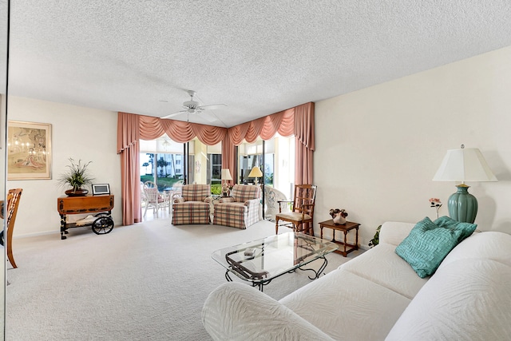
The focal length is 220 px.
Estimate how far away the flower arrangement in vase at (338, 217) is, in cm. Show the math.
Endpoints: (329, 214), (348, 214)
Real size: about 28.0 cm
Apparent size = 348 - 329 = 19 px
Distance = focal length * real size / apparent size = 220 * 28.0 / 19 = 324.2 cm
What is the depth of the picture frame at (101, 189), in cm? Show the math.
Endpoints: (91, 189), (110, 188)
Real size: about 38.2 cm
Apparent size = sqrt((110 - 91)^2 + (189 - 188)^2) = 19 px
Distance = focal length * real size / apparent size = 220 * 38.2 / 19 = 442.3 cm
